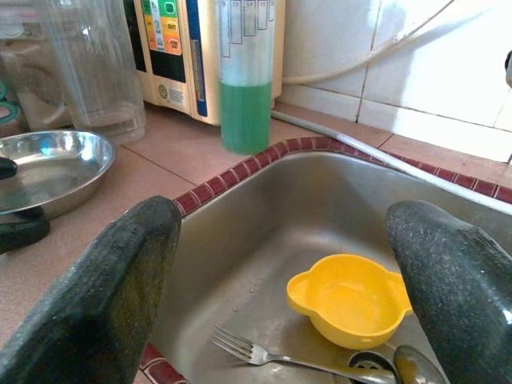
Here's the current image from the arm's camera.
A string stretched from the fork at (253, 354) to the yellow bowl at (354, 300) would measure 13 cm.
The yellow bowl has a width of 11 cm.
Comparing how far the shiny metal spoon and the yellow bowl are from the camera, the nearer is the shiny metal spoon.
Relative to the camera, the fork sits at a depth of 34 cm.
